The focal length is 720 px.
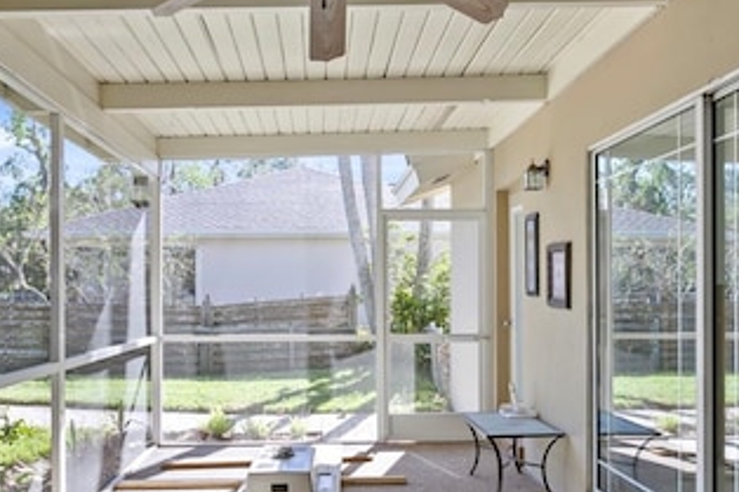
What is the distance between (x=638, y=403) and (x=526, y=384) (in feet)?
6.33

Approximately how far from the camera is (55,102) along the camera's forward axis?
3.90 metres

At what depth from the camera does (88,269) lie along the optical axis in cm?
439

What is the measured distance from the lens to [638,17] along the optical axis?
137 inches

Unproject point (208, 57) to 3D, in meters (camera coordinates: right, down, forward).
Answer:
(-0.96, -1.12, 4.36)

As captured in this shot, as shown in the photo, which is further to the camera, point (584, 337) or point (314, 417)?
point (314, 417)

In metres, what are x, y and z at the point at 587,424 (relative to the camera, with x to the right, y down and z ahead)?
(1.29, 1.06, 4.23)

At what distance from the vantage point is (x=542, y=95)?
4847mm

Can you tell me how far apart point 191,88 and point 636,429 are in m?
3.51

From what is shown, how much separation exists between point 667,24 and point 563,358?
2181mm

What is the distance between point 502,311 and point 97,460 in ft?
11.3

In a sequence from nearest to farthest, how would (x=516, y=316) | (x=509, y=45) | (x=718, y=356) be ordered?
(x=718, y=356) → (x=509, y=45) → (x=516, y=316)

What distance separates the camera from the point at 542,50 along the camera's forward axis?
434 centimetres

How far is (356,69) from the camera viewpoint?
15.2 ft

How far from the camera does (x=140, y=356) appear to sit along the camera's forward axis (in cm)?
565

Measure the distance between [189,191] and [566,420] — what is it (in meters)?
3.66

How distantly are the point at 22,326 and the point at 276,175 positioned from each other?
3199mm

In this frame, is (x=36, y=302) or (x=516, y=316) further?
(x=516, y=316)

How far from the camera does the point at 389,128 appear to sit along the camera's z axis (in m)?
6.09

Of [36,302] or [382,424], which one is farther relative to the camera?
[382,424]

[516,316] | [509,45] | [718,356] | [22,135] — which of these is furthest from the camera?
[516,316]

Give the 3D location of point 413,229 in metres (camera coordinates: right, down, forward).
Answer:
(0.38, -0.14, 6.34)

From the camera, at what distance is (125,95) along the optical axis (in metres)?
4.90
